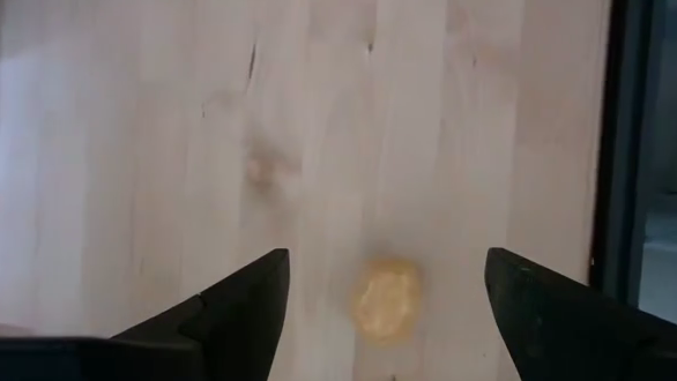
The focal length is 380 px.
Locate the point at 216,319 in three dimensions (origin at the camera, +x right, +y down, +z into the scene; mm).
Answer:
(-22, 23, 66)

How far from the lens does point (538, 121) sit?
0.691 ft

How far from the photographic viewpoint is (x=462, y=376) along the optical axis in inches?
8.25

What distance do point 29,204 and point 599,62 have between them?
1.316 ft

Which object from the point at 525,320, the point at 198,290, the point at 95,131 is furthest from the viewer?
the point at 95,131

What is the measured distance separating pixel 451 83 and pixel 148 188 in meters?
0.216

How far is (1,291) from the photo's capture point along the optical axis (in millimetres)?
290

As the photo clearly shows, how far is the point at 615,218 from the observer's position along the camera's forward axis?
0.197m

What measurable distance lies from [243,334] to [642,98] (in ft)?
0.764

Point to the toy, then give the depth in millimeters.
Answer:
(387, 300), 220 millimeters

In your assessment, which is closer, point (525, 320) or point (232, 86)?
point (525, 320)

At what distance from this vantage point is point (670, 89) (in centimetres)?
19.4

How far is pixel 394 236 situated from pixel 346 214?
0.108 ft

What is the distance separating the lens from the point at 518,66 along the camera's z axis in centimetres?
21.5

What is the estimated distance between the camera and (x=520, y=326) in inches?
3.13

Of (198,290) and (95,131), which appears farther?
(95,131)

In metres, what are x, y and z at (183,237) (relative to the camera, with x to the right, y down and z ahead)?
(-0.107, 0.032, 0.258)

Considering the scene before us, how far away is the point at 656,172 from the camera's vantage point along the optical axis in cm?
19.2
